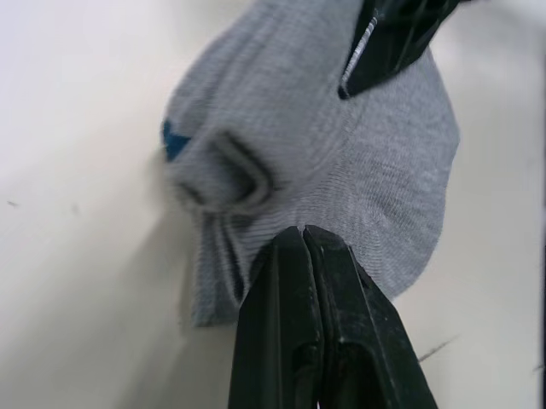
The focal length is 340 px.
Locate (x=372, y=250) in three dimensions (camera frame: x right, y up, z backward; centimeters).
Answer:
(3.3, -1.5, -11.1)

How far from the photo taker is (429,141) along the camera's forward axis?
0.425 feet

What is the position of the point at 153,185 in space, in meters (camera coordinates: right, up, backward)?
(-0.044, 0.007, -0.125)

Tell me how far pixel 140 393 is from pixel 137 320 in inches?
0.78

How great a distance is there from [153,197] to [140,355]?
0.175ft

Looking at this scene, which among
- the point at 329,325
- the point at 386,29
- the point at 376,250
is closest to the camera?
the point at 329,325

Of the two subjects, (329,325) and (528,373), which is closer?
(329,325)

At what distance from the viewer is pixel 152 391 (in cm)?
9.4

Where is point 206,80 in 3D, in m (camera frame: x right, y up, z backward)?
(-0.014, 0.027, -0.073)

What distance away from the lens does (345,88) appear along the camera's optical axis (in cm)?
8.4

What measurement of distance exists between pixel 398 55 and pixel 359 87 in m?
0.015

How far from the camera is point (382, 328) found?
0.060m

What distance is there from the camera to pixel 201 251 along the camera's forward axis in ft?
0.279

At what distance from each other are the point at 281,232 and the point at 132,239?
0.196ft

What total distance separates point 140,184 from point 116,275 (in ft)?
0.113

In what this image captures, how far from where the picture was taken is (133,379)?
0.095 metres

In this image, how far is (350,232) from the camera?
0.353 feet

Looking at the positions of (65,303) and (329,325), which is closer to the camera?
(329,325)

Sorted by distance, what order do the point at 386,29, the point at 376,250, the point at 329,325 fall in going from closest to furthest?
the point at 329,325 < the point at 386,29 < the point at 376,250

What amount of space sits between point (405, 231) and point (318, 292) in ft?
0.216

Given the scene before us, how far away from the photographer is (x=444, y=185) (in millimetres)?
132

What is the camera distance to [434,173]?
0.421 feet
